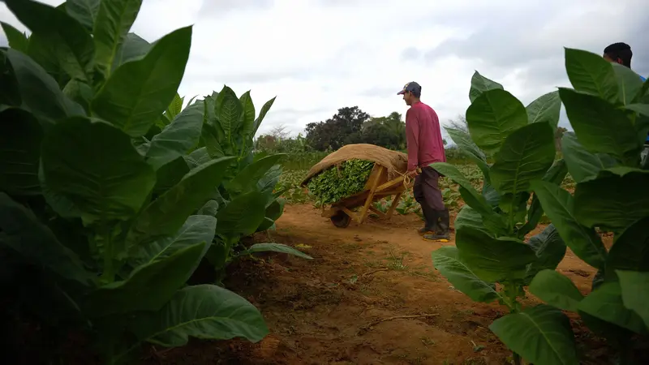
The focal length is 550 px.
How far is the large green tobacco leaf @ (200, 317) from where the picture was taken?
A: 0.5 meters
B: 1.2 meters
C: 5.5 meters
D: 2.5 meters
D

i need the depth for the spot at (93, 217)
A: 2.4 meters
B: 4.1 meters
A

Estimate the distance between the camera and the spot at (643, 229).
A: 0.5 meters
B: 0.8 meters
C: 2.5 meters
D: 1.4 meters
C

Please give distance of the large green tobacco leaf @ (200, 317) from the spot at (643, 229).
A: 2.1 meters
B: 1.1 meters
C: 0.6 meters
A

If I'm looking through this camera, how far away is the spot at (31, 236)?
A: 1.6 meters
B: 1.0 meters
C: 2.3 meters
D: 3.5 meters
C

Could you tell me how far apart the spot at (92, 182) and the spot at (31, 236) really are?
0.4 meters

